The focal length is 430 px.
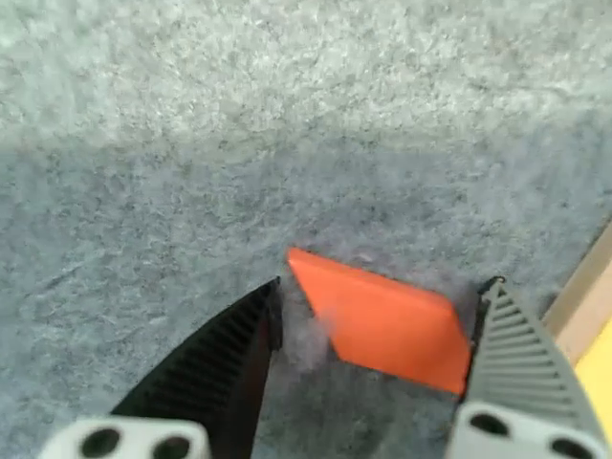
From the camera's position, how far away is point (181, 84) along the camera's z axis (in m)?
0.104

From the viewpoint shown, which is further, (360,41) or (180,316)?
(180,316)

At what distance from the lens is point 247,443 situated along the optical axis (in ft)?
0.314

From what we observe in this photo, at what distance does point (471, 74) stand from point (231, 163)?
62 mm

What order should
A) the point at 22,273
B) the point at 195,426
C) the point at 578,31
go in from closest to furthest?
the point at 195,426
the point at 578,31
the point at 22,273

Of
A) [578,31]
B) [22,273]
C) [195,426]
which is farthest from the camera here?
[22,273]

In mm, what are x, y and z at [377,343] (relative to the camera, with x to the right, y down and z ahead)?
(20, 32, 123)

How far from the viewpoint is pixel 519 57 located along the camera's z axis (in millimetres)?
101

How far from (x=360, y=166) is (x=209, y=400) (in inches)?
2.54

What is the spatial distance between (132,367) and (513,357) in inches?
4.27

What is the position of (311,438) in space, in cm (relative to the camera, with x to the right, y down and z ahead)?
(0.2, 7.0, 14.5)

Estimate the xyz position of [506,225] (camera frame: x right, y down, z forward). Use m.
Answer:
(0.054, -0.001, 0.116)

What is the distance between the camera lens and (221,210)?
0.378ft

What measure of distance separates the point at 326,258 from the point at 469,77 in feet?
0.189

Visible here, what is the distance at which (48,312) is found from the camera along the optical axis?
129 millimetres

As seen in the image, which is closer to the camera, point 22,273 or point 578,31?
point 578,31

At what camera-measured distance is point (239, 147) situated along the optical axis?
4.29 inches

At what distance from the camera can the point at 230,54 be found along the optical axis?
0.333ft

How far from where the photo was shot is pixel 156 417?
0.260 feet

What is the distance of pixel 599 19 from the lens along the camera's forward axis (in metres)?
0.098

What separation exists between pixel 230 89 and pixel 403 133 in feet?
0.142

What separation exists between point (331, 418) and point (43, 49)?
132 millimetres

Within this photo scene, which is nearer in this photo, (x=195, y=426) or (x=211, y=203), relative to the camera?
(x=195, y=426)
